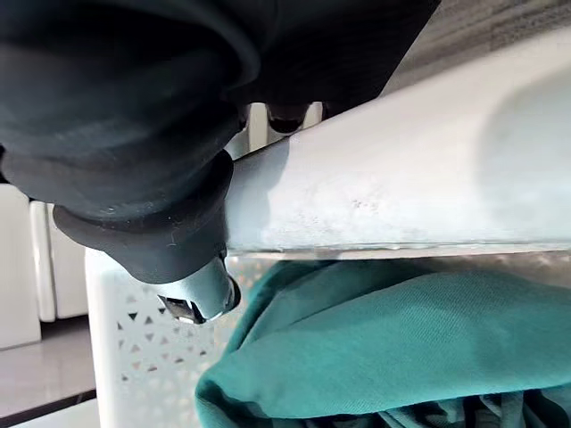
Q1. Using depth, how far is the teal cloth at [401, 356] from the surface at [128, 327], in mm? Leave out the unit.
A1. 147

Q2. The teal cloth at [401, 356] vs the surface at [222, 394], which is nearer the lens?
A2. teal cloth at [401, 356]

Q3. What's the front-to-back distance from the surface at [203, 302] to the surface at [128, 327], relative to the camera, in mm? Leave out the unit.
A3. 68

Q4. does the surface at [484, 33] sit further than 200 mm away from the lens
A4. Yes

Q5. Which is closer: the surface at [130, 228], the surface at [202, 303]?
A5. surface at [130, 228]

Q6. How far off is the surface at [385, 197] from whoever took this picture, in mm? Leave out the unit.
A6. 66

